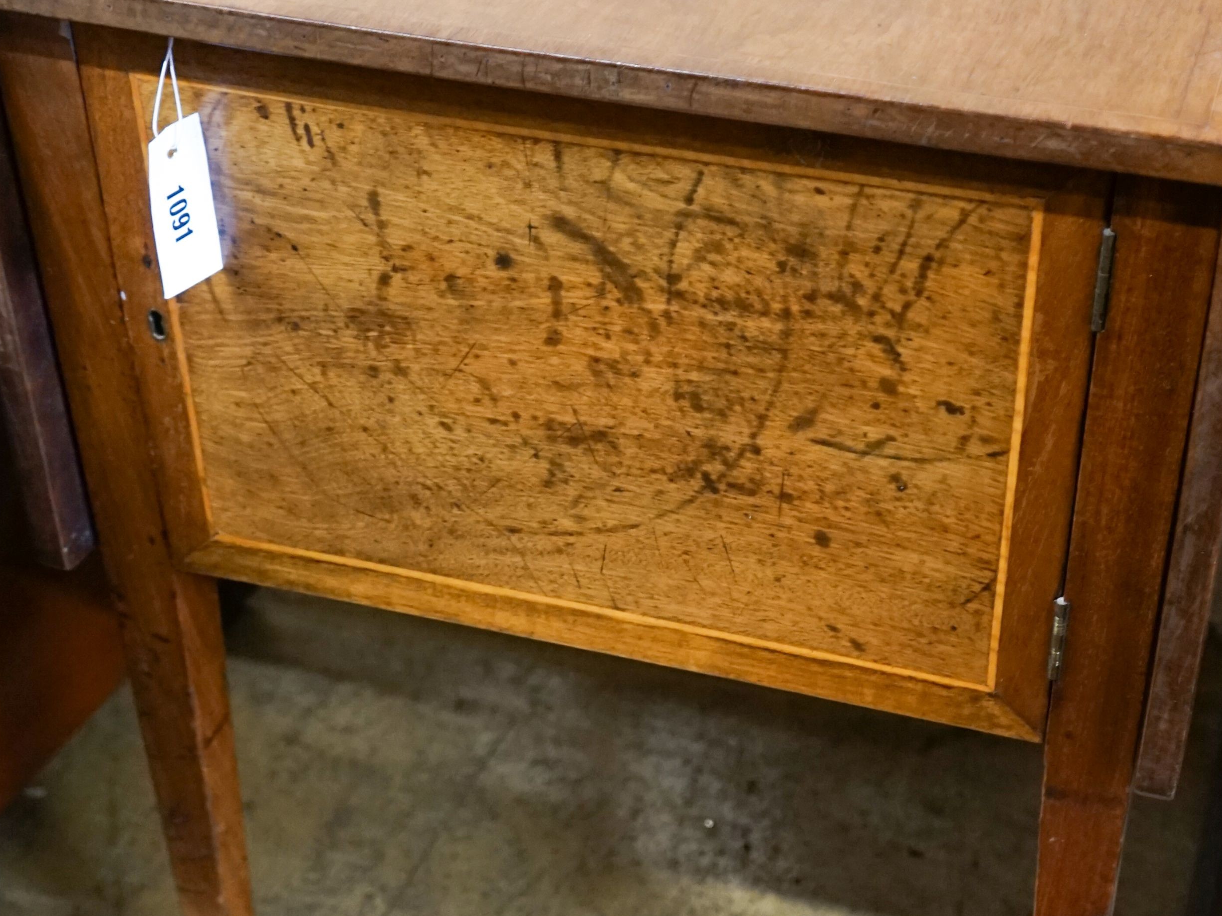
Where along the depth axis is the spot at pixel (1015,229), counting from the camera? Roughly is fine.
130 centimeters

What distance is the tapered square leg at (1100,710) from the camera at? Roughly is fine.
142 centimeters

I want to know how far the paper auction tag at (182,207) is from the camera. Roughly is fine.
143 centimeters

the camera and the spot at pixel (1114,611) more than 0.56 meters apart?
yes

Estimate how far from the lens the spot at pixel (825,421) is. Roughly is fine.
137 centimeters

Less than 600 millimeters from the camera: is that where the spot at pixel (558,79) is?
no

